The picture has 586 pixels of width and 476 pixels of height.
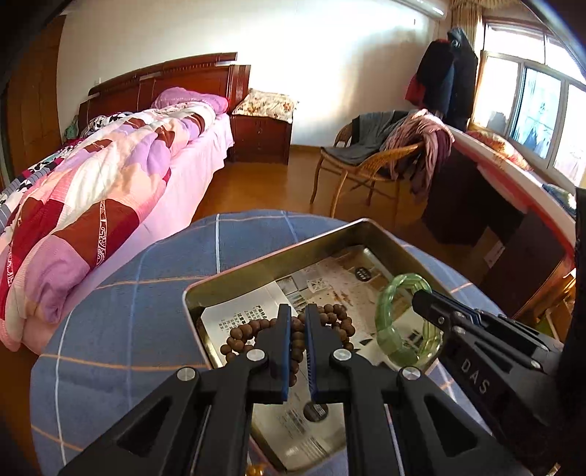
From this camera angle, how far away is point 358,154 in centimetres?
112.7

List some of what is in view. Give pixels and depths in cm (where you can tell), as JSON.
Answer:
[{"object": "bed", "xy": [109, 175], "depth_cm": 48.8}, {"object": "blue checked cloth", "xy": [128, 293], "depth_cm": 18.4}, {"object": "brown wooden bead bracelet", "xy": [241, 335]}, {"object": "wicker chair", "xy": [366, 161], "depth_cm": 92.1}, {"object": "metal tin box", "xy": [279, 255], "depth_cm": 19.6}]

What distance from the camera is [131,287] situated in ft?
0.62

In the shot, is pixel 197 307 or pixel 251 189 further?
pixel 251 189

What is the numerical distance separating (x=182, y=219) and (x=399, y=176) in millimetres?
1069

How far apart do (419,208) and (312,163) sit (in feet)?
3.60

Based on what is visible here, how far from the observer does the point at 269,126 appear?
1.72m

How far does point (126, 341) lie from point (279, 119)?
1932 mm

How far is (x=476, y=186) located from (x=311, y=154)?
169.9cm

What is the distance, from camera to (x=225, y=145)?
5.239 ft

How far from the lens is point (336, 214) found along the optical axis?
1451mm

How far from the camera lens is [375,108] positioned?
196.3cm

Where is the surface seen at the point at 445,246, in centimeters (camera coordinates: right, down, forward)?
(106.9, -4.6, 135.6)

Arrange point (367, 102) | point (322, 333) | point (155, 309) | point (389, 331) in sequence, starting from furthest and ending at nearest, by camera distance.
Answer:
1. point (367, 102)
2. point (155, 309)
3. point (389, 331)
4. point (322, 333)

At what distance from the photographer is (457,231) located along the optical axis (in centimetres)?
130.8

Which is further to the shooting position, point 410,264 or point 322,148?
point 322,148

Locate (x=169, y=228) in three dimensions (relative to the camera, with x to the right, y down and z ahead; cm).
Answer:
(-47.3, -9.2, 75.3)

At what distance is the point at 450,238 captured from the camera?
4.423 feet
